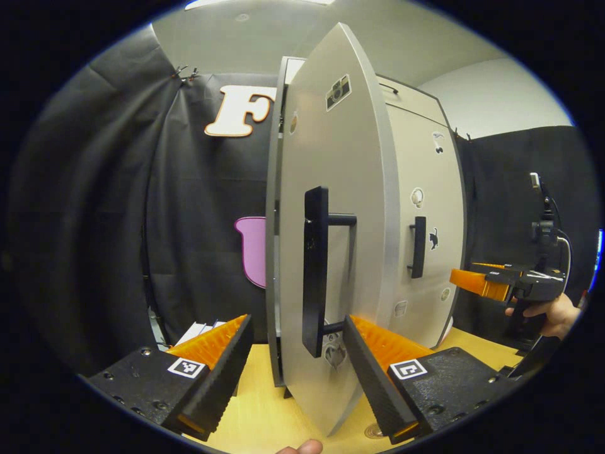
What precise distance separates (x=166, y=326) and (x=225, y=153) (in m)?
0.729

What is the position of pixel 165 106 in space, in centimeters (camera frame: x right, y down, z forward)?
(-50.1, -50.6, 47.6)

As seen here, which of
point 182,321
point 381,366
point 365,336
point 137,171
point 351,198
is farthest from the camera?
point 182,321

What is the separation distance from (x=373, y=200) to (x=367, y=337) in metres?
0.105

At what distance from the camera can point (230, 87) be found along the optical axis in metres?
0.590

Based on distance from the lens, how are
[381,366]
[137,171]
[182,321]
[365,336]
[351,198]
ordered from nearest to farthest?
1. [381,366]
2. [365,336]
3. [351,198]
4. [137,171]
5. [182,321]

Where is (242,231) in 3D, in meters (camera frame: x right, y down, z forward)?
(-0.192, 0.015, 0.621)

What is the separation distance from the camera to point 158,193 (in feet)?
1.661

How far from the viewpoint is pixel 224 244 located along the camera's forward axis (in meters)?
0.608

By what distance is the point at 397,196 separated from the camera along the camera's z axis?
12.3 centimetres

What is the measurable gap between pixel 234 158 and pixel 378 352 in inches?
26.75

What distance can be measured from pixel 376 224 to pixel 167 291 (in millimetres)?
673

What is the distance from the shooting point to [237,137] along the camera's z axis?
2.001ft

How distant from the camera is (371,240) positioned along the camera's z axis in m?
0.135

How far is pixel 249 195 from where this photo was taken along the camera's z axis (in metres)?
0.626

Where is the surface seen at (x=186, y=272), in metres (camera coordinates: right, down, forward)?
(-0.382, 0.168, 0.573)

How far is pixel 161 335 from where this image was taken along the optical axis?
498 mm

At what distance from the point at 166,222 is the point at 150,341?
0.475m

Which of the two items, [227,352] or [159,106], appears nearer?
[227,352]

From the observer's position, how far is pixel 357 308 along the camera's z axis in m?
0.142

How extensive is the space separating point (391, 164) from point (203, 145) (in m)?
0.667
